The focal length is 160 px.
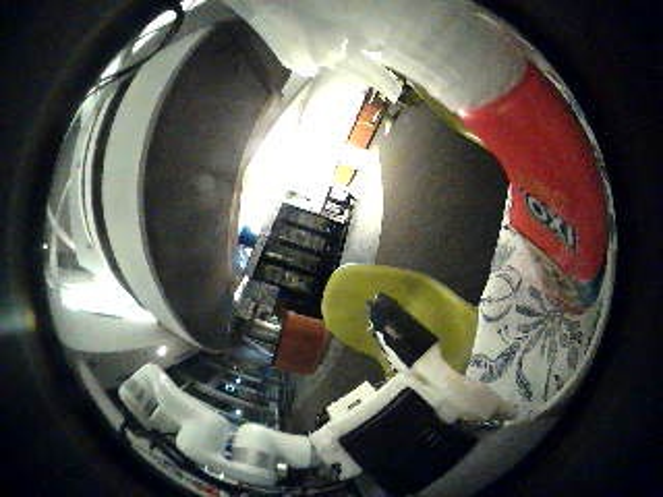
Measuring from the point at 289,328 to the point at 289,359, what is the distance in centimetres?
64.2

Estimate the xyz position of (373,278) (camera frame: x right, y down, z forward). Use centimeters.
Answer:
(18.2, 14.1, 65.1)

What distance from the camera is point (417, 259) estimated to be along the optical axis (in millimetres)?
1300

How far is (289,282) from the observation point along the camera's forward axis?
340.4 cm

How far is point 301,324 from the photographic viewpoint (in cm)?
241.7

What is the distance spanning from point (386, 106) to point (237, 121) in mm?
3428

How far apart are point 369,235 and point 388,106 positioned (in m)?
3.35

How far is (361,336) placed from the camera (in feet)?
2.21

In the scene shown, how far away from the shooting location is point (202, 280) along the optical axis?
204.0 centimetres

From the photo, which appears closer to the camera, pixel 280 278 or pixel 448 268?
pixel 448 268

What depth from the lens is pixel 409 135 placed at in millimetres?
2016

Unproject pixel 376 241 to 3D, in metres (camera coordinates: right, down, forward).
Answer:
(0.621, -0.056, 2.138)

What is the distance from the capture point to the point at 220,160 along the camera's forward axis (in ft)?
5.03

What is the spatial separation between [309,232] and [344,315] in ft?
9.86

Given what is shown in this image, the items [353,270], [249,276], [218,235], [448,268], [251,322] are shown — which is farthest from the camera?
[251,322]

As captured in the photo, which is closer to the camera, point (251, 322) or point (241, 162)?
point (241, 162)

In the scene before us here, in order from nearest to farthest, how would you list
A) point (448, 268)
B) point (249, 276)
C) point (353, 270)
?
1. point (353, 270)
2. point (448, 268)
3. point (249, 276)

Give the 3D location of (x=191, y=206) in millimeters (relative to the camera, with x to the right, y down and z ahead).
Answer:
(-1605, -453, 1402)

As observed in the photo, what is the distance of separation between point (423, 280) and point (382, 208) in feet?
6.02

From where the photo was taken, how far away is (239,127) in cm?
149.1

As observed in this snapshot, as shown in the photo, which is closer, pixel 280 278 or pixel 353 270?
pixel 353 270

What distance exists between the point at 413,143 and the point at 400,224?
128.6 cm

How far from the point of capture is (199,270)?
76.06 inches
